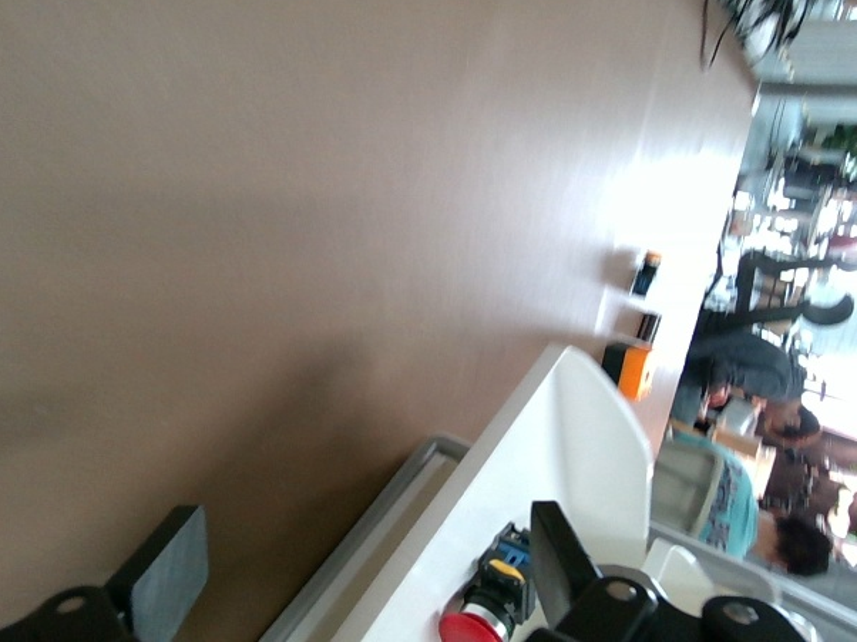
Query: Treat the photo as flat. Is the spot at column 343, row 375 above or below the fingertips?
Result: above
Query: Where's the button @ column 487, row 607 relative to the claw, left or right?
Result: right
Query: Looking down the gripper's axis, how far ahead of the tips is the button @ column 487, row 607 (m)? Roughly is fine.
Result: 0.10 m
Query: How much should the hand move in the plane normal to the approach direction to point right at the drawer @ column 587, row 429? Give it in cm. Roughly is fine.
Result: right: 13 cm; down: 3 cm
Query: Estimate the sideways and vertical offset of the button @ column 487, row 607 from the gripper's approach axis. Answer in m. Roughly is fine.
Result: right: 0.05 m; down: 0.10 m
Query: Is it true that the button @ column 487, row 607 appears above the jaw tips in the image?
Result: no
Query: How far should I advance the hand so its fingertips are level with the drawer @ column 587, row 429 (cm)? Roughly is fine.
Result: 19 cm
